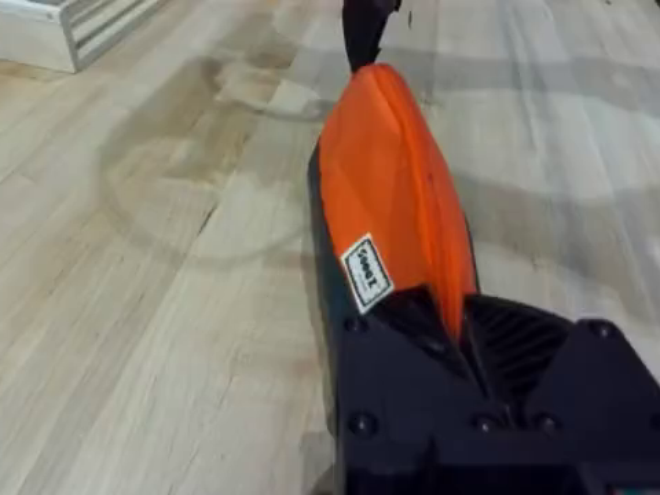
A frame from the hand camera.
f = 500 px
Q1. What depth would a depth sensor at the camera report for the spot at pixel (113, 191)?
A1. About 13.1 inches.

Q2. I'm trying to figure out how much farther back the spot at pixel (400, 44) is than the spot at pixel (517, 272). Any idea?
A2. I'd say 8.7 inches.

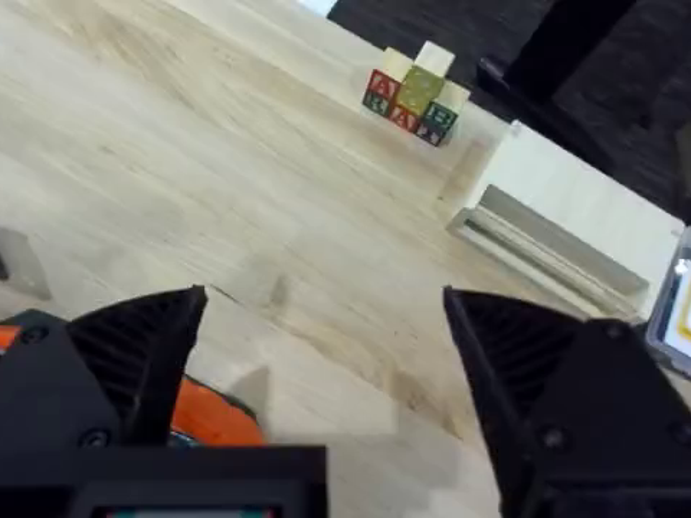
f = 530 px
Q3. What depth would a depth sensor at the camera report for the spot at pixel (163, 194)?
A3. About 18.6 inches.

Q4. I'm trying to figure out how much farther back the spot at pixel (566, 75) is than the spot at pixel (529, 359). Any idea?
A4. I'd say 52.8 inches.

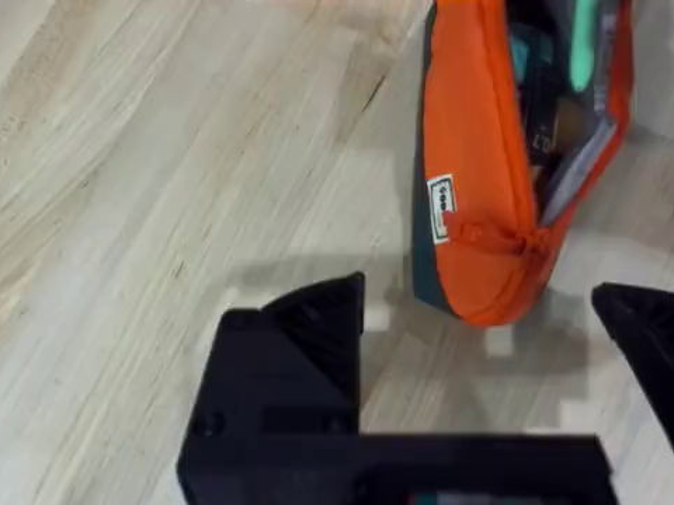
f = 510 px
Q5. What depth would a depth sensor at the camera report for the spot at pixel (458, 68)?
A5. About 10.2 inches.

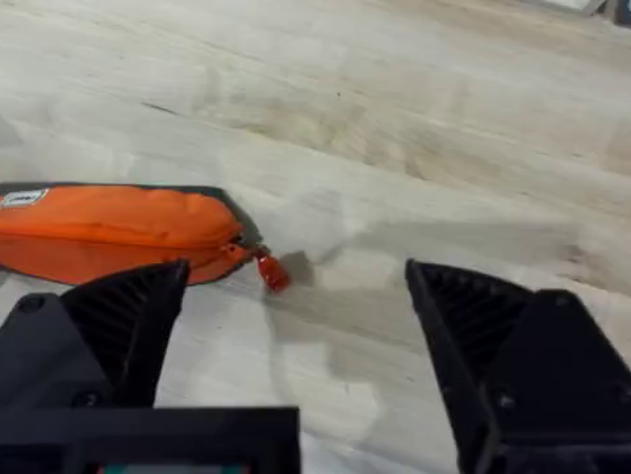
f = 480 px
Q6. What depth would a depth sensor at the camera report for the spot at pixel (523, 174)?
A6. About 15.6 inches.

